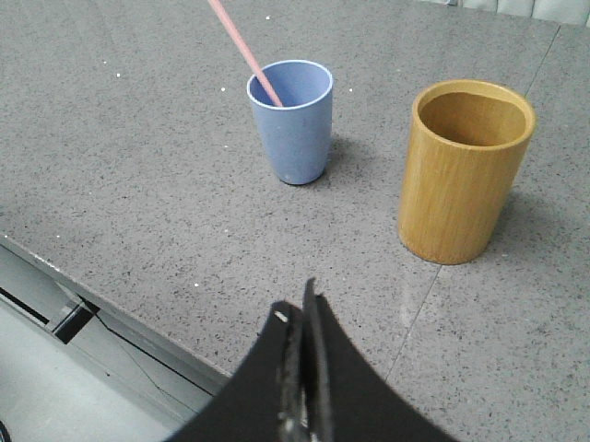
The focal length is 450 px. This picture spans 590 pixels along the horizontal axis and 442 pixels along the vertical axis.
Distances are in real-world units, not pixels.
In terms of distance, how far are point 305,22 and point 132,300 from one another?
51.6 centimetres

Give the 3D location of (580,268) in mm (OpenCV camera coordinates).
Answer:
(238, 48, 378)

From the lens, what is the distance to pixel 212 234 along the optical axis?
1.444 ft

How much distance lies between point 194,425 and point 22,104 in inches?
27.21

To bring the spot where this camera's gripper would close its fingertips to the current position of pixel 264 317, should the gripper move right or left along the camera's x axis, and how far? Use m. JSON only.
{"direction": "left", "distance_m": 0.026}

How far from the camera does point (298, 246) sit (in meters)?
0.420

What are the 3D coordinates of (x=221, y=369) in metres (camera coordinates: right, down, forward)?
(-0.054, 0.122, 0.348)

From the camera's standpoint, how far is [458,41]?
633 millimetres

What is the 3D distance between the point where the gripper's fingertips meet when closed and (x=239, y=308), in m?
0.275

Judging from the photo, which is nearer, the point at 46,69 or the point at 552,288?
the point at 552,288

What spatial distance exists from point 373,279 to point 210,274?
0.144 m

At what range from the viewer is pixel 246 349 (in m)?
0.357

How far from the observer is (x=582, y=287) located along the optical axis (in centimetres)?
36.5

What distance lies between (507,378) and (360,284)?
0.411 ft

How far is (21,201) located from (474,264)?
0.466 meters

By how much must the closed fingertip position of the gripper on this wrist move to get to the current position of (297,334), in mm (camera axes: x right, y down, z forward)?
(-2, -6, -22)

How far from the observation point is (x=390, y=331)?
1.167ft

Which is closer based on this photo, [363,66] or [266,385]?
[266,385]

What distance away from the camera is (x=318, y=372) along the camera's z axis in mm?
82

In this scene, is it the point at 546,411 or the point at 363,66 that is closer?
the point at 546,411

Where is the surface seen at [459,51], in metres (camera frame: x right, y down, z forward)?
(0.226, -0.215, 0.619)

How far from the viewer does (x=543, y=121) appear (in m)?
0.507

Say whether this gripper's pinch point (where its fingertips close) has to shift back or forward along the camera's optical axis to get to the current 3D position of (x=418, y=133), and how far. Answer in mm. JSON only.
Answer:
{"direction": "forward", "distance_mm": 200}

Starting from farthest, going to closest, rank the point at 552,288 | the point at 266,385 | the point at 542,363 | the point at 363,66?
the point at 363,66
the point at 552,288
the point at 542,363
the point at 266,385

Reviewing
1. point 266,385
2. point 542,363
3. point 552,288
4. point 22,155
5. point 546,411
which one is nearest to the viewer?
point 266,385

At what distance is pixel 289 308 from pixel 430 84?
0.529 metres

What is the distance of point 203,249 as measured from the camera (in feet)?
1.408
